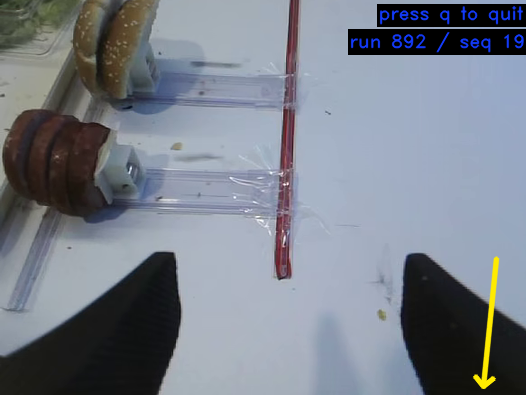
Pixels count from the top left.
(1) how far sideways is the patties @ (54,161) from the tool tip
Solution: left by 148 mm
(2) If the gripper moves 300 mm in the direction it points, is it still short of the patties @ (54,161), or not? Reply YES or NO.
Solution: NO
